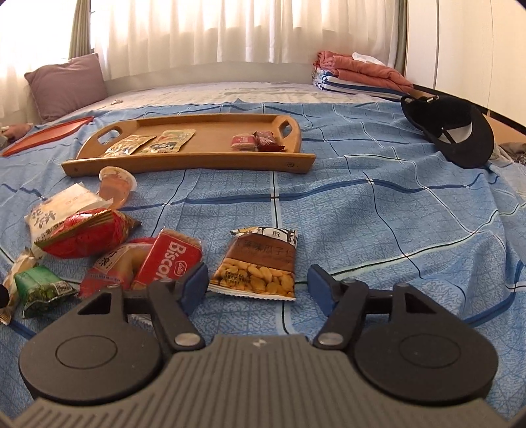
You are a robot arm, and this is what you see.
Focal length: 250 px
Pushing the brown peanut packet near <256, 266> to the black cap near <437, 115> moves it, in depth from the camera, farther
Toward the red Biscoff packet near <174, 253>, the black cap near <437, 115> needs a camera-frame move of 526 millimeters to the left, 280 millimeters down and 330 millimeters back.
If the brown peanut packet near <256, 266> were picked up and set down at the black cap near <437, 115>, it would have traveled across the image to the right.
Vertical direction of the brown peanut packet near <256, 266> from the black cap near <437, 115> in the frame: down
